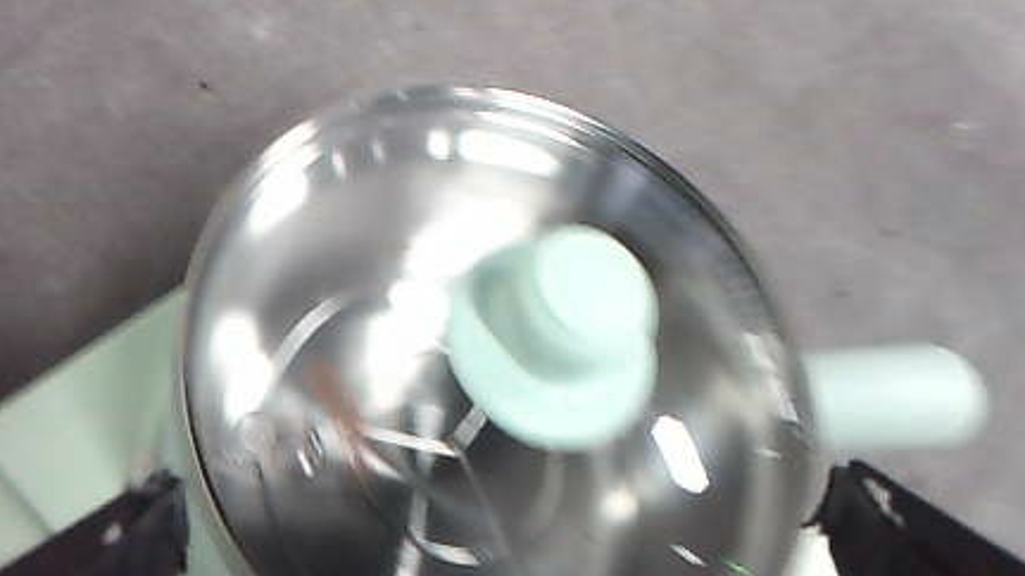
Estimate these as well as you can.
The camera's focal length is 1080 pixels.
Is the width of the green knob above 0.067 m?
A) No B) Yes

A) No

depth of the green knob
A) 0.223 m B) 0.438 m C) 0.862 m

A) 0.223 m

